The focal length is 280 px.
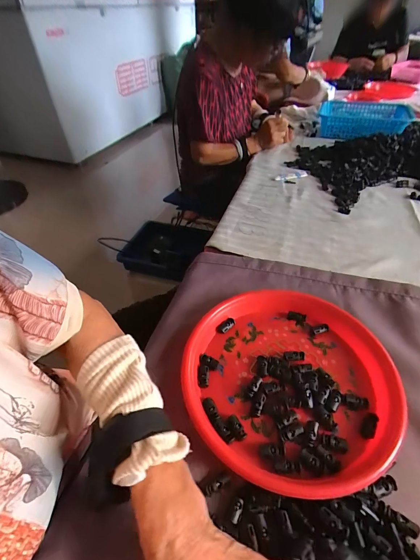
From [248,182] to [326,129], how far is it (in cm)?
50.3

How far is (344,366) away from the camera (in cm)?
38.4

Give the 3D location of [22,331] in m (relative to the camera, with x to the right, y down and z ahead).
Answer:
(-0.154, 0.043, 0.234)

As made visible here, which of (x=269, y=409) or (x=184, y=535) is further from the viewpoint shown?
(x=269, y=409)

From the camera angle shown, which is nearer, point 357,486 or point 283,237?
point 357,486

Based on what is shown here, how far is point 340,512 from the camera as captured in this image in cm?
25.7

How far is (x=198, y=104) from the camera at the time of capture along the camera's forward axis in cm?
82.7

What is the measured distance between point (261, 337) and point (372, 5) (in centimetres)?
191.5

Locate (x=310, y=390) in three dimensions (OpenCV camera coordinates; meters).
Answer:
(0.119, 0.131, 0.338)

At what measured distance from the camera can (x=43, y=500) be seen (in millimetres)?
233

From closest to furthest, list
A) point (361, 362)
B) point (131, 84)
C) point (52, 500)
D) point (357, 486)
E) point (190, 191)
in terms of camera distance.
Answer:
1. point (52, 500)
2. point (357, 486)
3. point (361, 362)
4. point (190, 191)
5. point (131, 84)

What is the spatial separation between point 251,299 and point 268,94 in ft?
5.315

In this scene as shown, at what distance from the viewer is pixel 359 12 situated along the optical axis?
1423 millimetres

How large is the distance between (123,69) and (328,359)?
2639 mm

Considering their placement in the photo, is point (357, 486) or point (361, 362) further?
point (361, 362)

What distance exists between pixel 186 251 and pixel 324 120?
696 mm

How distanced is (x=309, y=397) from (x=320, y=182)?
62.6 centimetres

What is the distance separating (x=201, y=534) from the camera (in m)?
0.204

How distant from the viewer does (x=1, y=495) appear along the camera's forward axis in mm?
201

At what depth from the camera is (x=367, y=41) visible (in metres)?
1.913

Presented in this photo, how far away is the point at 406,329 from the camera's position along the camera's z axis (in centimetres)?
40.7

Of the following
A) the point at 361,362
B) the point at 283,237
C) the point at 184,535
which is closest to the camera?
the point at 184,535

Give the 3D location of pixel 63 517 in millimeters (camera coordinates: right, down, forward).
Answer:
(-127, 207, 248)
